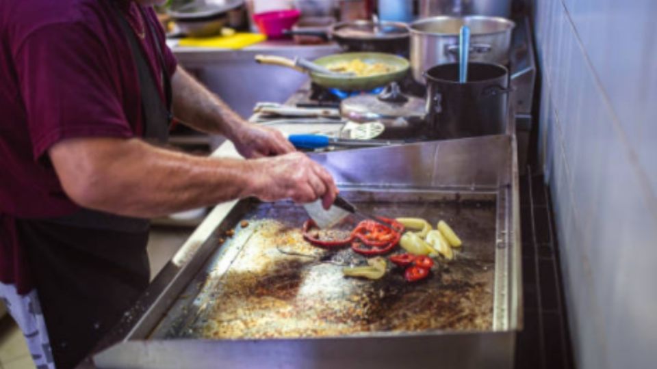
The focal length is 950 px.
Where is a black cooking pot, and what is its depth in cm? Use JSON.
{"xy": [467, 100], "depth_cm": 237.2}
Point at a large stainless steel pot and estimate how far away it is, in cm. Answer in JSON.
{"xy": [445, 42], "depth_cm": 279.4}
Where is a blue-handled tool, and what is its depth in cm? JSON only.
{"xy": [335, 141], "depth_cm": 246.0}
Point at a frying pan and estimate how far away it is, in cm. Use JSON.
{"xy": [347, 80], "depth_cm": 297.6}
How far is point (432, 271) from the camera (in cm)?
202.5
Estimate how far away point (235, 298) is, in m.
1.977
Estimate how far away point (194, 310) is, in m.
1.946
